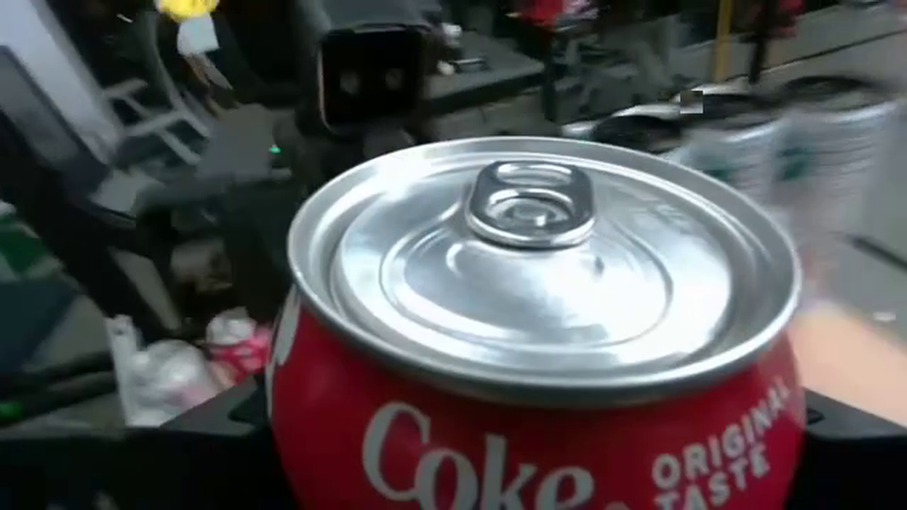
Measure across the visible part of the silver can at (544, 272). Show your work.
Physical span ≈ 6.9 cm
Edge pixels: (294, 272), (798, 272)
Span in pixels = 798 − 294 = 504 px
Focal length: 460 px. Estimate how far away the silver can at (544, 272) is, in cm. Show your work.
Depth = focal length × physical span / span in pixels = 460 × 6.9 / 504 = 6.3 cm
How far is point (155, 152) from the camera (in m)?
2.545
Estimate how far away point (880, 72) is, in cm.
263.4
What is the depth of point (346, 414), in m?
0.056
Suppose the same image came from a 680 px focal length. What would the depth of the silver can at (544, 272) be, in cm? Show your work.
Depth = focal length × physical span / span in pixels = 680 × 6.9 / 504 = 9.3 cm
